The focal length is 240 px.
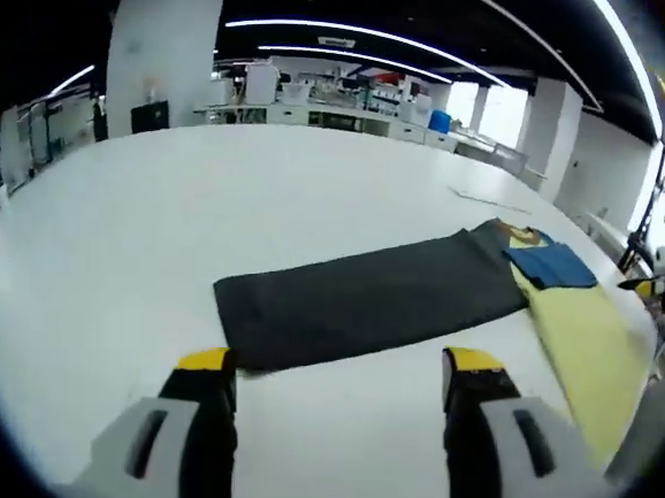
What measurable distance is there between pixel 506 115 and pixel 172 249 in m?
6.575

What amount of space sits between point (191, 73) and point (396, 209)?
2.643 m

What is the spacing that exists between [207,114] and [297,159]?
7.841 feet

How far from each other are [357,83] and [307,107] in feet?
13.741

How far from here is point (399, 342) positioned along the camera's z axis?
17.2cm

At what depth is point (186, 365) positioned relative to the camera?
0.082 metres

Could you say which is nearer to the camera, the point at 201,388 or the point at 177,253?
the point at 201,388

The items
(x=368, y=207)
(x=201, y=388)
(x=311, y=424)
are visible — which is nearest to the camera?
(x=201, y=388)

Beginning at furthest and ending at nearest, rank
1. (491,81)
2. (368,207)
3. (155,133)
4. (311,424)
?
(491,81) > (155,133) > (368,207) > (311,424)

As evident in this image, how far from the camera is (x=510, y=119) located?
3921 millimetres

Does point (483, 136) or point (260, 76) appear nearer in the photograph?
point (260, 76)

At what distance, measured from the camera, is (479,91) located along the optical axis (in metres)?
4.642

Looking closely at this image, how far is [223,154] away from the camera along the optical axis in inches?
19.98

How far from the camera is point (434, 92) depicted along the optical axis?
18.810 ft

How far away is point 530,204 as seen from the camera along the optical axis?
0.616 m

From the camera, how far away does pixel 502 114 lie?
4.145 meters

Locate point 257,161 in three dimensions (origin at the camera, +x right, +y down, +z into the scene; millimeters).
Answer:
(-160, -186, 476)

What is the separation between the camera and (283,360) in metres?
0.148

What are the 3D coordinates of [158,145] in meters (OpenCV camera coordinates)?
(-0.569, -0.337, 0.586)

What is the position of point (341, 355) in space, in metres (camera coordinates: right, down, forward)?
(0.006, 0.074, 0.157)

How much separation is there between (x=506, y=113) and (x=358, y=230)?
6.406 m

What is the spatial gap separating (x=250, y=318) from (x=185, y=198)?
0.832ft

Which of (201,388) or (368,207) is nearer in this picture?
(201,388)
